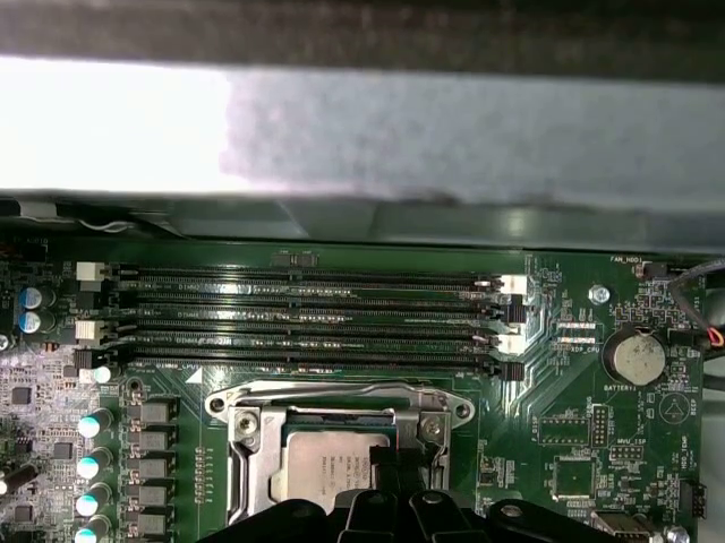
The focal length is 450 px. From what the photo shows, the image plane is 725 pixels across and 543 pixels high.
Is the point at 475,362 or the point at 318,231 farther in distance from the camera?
the point at 475,362

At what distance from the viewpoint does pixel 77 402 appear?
17.0 cm

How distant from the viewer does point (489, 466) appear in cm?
17.3

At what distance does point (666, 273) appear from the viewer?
6.83 inches

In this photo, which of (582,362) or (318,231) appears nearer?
(318,231)

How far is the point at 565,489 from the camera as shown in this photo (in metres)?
0.174

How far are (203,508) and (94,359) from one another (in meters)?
0.071

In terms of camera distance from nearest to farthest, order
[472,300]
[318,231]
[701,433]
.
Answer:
[318,231] < [472,300] < [701,433]

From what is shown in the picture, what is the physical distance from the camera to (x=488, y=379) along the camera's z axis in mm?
173

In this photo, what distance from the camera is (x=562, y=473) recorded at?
6.86 inches

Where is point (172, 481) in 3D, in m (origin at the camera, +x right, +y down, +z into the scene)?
(-0.073, 0.078, 0.170)

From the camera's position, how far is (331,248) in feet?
0.559

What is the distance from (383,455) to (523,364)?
0.061 metres

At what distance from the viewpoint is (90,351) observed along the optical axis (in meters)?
0.152

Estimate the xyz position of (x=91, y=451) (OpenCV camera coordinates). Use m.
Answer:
(-0.104, 0.067, 0.169)

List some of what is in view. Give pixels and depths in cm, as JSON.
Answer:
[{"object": "cpu cover", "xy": [258, 437], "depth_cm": 16.8}, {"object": "coin battery", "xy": [636, 355], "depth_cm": 16.8}]

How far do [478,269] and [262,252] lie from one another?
8.3 cm

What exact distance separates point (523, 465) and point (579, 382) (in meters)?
0.039
